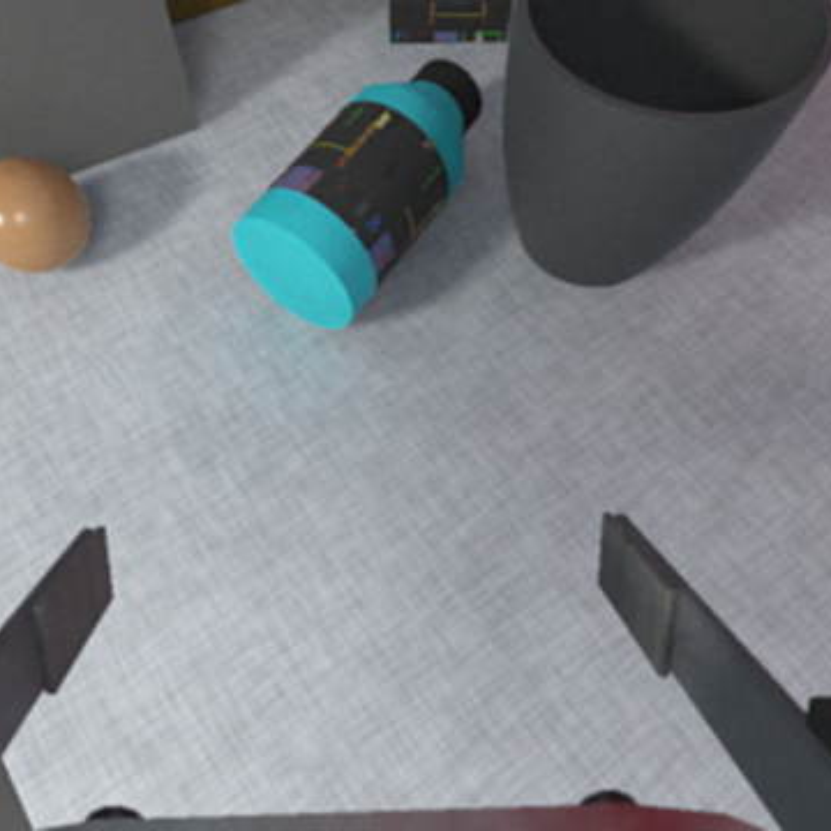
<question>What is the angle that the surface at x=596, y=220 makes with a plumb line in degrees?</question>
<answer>Approx. 8°</answer>
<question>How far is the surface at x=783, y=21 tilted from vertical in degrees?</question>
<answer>Approx. 2°</answer>
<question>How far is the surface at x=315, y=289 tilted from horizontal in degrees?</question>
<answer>Approx. 90°</answer>
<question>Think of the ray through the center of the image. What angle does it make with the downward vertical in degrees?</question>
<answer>Approx. 25°</answer>
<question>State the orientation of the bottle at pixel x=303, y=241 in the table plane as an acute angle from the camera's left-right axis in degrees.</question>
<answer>Approx. 57°</answer>
